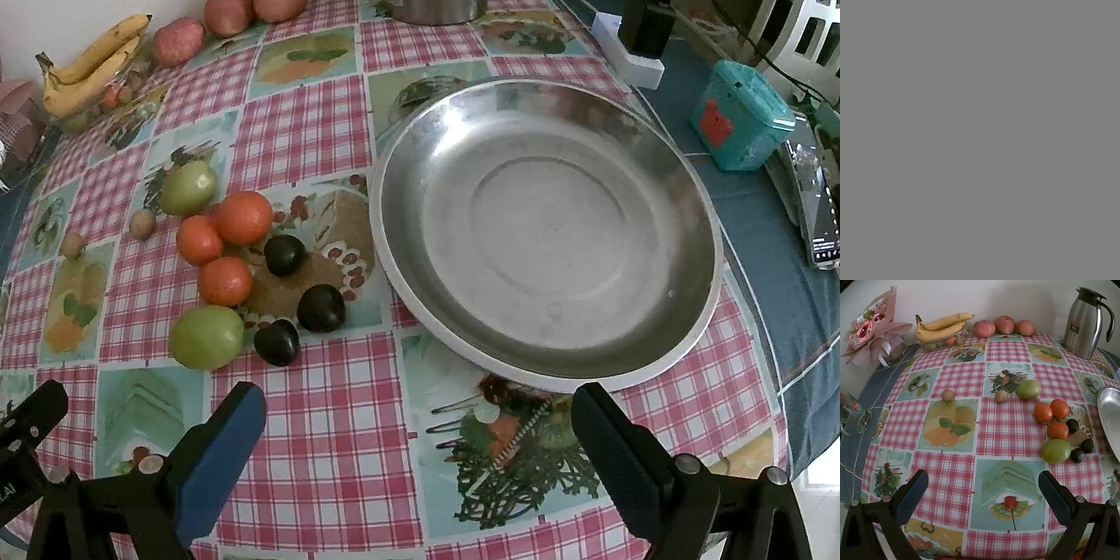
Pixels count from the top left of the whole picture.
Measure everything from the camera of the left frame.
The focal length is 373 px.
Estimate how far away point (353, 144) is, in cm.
26.9
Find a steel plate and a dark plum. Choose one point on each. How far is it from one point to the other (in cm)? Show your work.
Steel plate: pixel (546, 234), depth: about 22.7 cm
Dark plum: pixel (277, 341), depth: about 19.1 cm
Difference in the image plane: about 17.1 cm
Depth difference = 22.7 - 19.1 = 3.6 cm
Straight-line distance = sqrt(difference in the image plane^2 + depth difference^2) = sqrt(17.1^2 + 3.6^2) = 17.5 cm
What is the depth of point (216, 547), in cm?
15.2
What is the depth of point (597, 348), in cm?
19.0
